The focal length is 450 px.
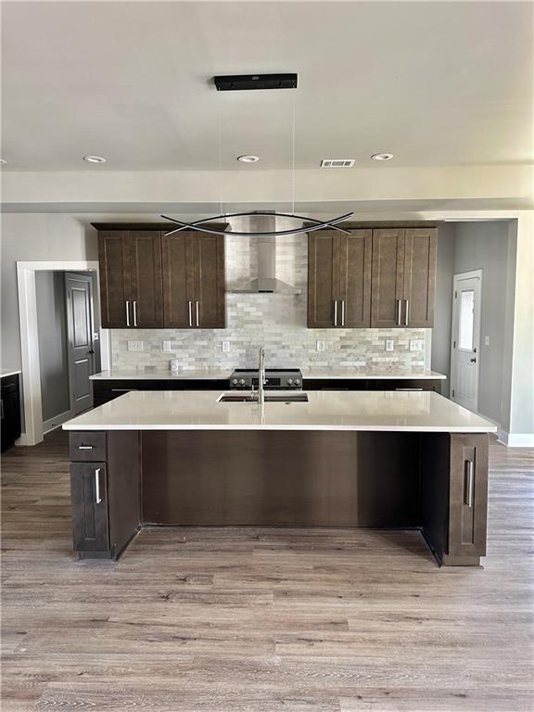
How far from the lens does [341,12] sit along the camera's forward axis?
2066mm

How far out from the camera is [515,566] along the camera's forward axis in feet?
8.95

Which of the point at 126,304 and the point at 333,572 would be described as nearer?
the point at 333,572

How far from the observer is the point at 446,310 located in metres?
7.06

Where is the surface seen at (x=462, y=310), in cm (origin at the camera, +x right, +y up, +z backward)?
(292, 69, -672)

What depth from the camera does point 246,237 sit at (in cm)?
516

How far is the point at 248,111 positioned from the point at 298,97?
369 millimetres

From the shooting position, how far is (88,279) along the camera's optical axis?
7.23m

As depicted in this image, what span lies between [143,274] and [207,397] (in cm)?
211

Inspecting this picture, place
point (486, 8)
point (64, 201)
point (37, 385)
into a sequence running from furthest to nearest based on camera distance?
point (37, 385) → point (64, 201) → point (486, 8)

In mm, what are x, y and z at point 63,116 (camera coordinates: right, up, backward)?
(-1429, 1683, -3154)

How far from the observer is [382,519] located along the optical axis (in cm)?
313

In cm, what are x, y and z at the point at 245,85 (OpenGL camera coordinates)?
(-13, 160, -266)

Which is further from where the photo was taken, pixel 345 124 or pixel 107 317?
pixel 107 317

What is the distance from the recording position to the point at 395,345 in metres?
5.29

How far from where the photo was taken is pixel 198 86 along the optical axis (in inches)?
108

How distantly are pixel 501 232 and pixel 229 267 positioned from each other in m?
3.35

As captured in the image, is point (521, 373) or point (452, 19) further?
point (521, 373)

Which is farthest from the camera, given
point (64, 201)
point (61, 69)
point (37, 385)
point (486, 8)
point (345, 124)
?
point (37, 385)

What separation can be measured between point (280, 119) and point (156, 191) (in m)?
1.77

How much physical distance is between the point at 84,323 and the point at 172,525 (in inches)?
190

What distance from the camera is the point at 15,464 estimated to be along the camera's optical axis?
184 inches

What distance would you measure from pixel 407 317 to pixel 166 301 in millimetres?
2648
